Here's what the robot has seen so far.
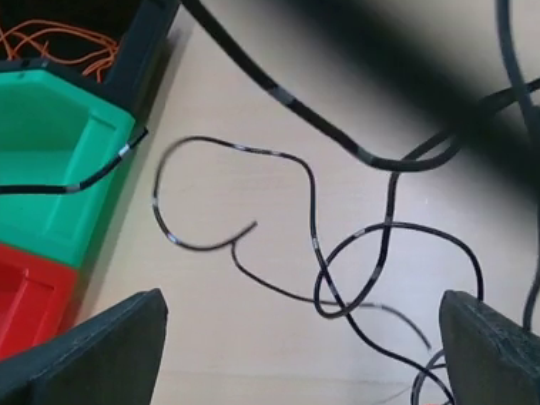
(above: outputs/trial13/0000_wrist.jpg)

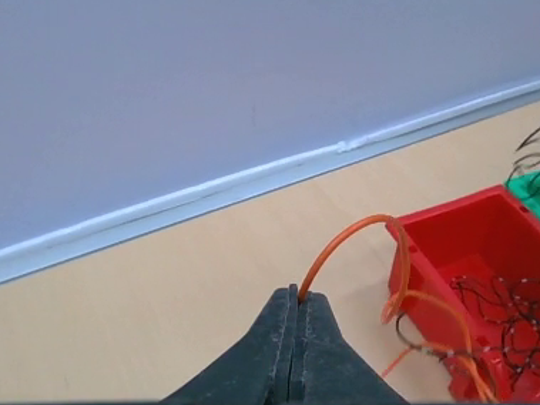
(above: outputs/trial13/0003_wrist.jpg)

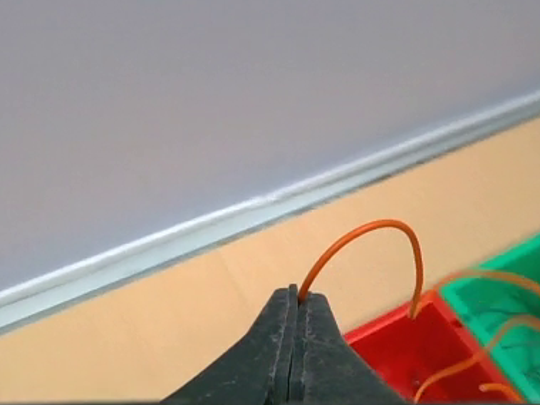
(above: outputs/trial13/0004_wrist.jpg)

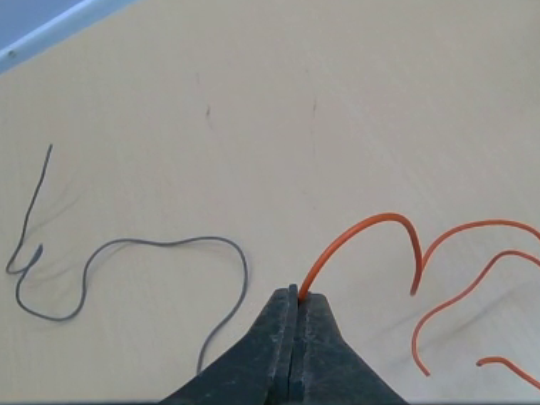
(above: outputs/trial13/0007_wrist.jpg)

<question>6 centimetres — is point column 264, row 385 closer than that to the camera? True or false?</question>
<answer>False.</answer>
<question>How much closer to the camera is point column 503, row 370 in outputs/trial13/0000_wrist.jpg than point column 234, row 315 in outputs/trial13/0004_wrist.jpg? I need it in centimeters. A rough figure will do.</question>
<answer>40</answer>
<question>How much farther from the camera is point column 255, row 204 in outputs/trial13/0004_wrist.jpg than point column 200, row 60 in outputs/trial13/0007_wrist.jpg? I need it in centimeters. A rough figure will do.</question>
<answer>15</answer>
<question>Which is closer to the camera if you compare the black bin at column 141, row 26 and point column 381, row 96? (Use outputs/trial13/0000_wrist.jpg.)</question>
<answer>point column 381, row 96</answer>
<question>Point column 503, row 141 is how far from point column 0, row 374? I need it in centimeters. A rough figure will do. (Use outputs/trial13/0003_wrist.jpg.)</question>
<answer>56</answer>
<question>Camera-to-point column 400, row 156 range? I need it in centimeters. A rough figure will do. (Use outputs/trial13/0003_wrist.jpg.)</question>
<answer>62</answer>
